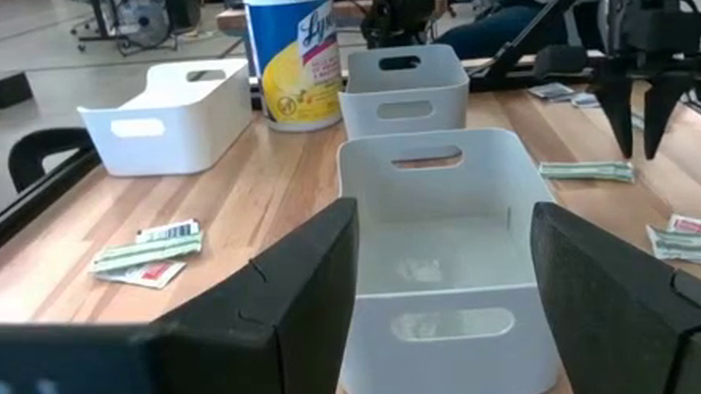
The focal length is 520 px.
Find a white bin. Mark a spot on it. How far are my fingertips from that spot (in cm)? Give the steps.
Where the fingertips would meet: at (455, 230), depth ≈ 11.0 cm
White bin: at (166, 135), depth ≈ 58.0 cm
Ahead = object depth − fingertip depth = 58.0 − 11.0 = 47.0 cm
Right of the fingertips ≈ -28.3 cm
Down from the fingertips ≈ -2.5 cm
Straight-line distance = √(ahead² + right² + down²) = √(47.0² + (-28.3)² + (-2.5)²) = 54.9 cm
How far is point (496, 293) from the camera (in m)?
0.244
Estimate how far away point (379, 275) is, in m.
0.397
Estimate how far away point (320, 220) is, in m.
0.094
